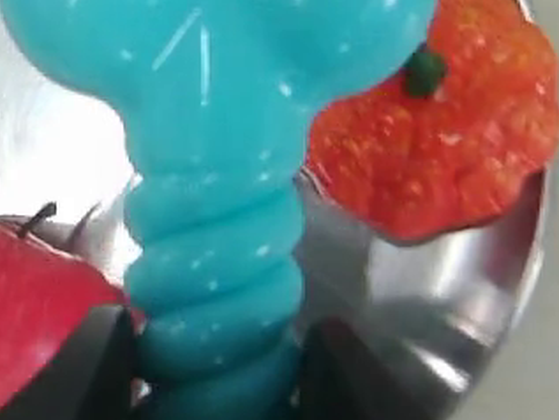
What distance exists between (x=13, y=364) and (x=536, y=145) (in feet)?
0.514

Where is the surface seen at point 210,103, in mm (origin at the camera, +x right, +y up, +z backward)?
(-9, 13, -108)

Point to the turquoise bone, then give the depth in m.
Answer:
(217, 124), 0.108 m

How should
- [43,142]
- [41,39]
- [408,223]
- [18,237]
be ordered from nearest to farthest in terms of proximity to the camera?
[41,39] < [18,237] < [408,223] < [43,142]

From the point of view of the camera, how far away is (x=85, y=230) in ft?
0.960

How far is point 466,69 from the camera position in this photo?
0.247 metres

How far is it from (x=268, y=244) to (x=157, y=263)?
14 millimetres

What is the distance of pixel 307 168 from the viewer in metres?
0.267

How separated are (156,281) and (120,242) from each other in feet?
0.611

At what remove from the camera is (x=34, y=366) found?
22.1 centimetres

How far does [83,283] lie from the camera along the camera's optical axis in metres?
0.235

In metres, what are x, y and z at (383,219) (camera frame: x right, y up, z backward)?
(0.031, -0.003, -0.263)

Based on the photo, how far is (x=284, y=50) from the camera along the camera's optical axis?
0.109m

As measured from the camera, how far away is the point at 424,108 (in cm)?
24.8

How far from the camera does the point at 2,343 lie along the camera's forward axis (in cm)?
21.6

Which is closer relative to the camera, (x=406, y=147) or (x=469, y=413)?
(x=406, y=147)

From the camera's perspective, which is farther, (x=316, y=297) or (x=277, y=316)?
(x=316, y=297)
